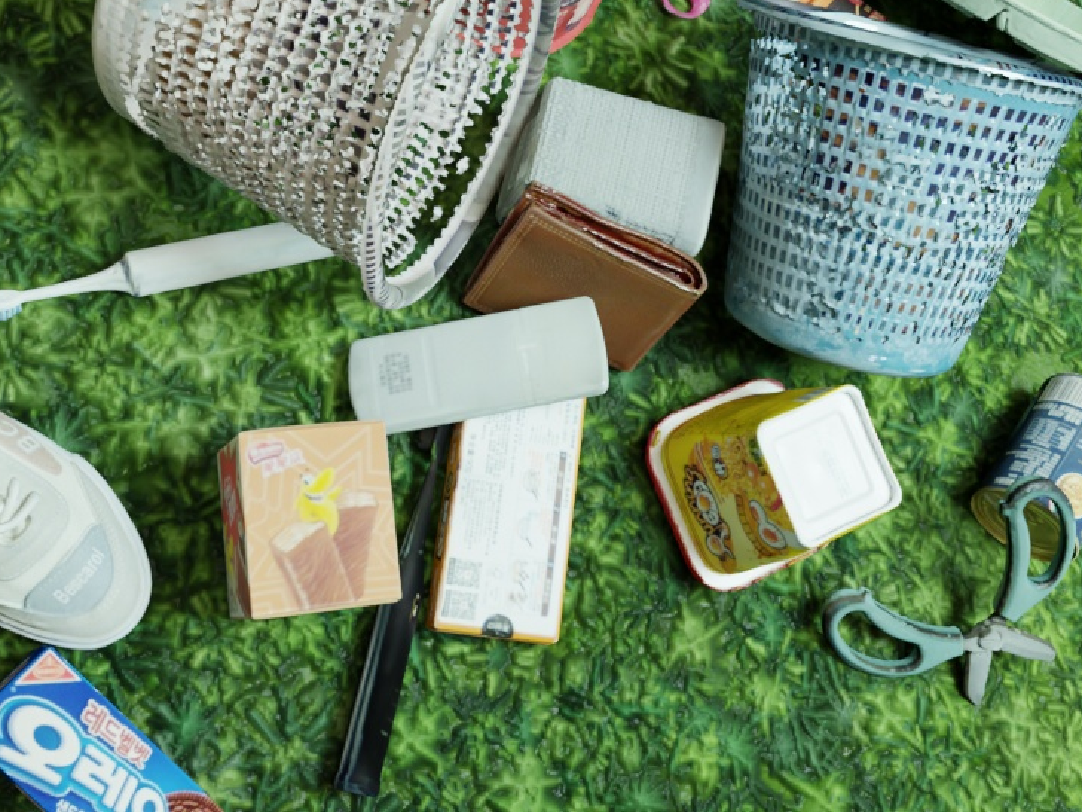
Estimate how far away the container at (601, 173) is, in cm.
84.7
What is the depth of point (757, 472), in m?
0.763
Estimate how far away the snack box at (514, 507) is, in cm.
80.7
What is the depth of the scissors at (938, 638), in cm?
86.7
